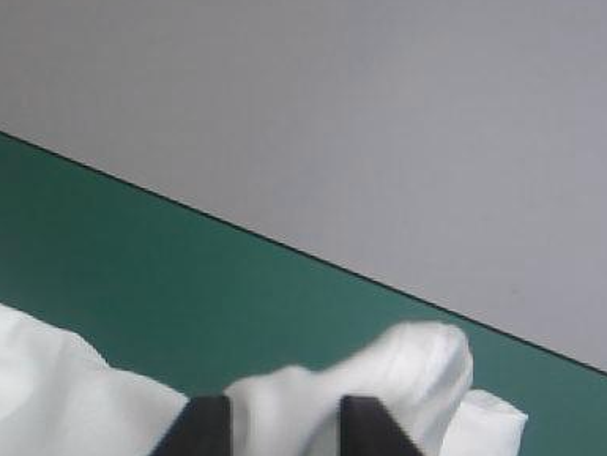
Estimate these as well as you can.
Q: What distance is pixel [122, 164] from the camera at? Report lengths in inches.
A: around 17.1 inches
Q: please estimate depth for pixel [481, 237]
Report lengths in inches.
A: around 16.9 inches
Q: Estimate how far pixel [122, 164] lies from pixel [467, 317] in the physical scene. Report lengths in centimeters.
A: around 20.5 centimeters
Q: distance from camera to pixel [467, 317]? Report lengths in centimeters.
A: around 39.8 centimeters
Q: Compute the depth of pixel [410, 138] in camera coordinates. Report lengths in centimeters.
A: around 47.0 centimeters
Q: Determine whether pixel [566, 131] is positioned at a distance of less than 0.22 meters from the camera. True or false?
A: false
